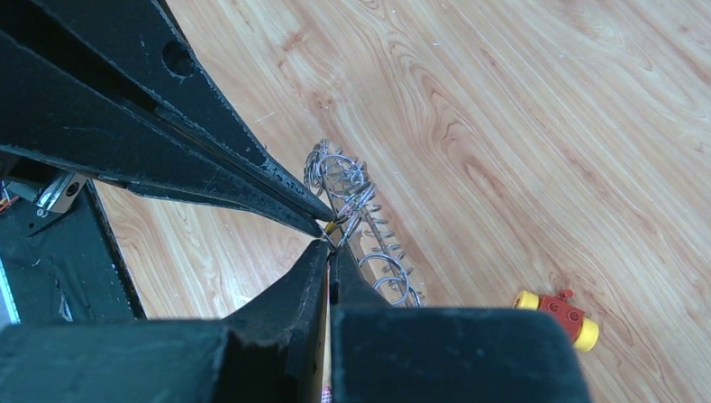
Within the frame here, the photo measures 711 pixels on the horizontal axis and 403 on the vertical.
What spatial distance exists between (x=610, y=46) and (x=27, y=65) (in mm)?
467

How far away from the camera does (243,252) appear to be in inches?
15.39

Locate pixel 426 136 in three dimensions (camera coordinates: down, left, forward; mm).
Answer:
(-66, -72, 394)

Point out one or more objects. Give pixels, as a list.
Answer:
- keyring [357,224]

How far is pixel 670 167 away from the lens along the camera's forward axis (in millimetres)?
354

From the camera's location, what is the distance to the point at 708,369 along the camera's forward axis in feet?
1.03

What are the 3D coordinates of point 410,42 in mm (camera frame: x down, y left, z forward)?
(-173, -60, 423)

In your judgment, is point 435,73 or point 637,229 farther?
point 435,73

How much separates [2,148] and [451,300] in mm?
335

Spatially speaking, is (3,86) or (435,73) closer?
(3,86)

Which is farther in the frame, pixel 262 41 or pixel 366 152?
pixel 262 41

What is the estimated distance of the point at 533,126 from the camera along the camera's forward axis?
38.1cm

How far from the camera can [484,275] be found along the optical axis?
0.35 metres

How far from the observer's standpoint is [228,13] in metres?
0.47

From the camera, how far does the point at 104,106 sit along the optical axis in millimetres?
85

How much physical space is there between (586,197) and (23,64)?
1.304ft

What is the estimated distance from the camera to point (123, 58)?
0.277 feet

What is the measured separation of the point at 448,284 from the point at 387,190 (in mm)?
106
